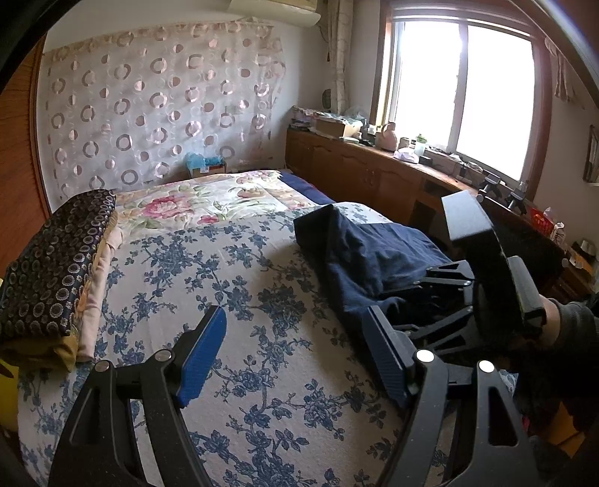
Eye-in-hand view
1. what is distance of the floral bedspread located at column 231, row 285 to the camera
Maybe 10.7 inches.
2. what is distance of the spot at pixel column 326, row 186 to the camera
Maybe 73.9 inches.
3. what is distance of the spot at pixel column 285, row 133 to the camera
Maybe 81.6 inches.
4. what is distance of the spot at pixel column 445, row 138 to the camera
Maybe 53.5 inches.
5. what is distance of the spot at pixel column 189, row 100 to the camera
Maybe 56.4 inches.
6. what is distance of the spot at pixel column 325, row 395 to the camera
Maybe 6.8 inches.
